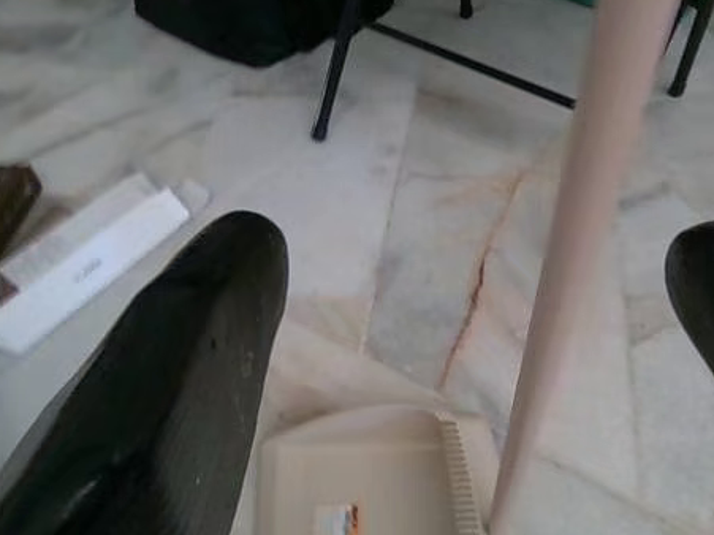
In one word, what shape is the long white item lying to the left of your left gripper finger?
Rectangular
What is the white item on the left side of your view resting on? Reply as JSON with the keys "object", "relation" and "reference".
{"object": "white item", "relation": "on", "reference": "floor"}
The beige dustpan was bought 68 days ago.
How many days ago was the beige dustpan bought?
The beige dustpan was bought 68 days ago.
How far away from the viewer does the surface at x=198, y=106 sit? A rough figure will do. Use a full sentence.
The surface at x=198, y=106 has a depth from the camera of 104 cm.
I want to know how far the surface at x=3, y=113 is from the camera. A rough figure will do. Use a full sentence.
The camera's distance to the surface at x=3, y=113 comes out to 106 cm.
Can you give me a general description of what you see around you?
I'm looking down at a pale, marble-like floor with reddish-brown streaks, with my dark gripper fingers on either side. A beige dustpan is at the bottom of the view, with a pale pinkish pole rising beside it. Farther back are thin black furniture legs and a dark bag-like item, and a white carton lies to the left.
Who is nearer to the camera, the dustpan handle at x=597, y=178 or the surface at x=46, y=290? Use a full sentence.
Comparing the dustpan handle at x=597, y=178 and the surface at x=46, y=290, the smaller distance from the camera belongs to the dustpan handle at x=597, y=178.
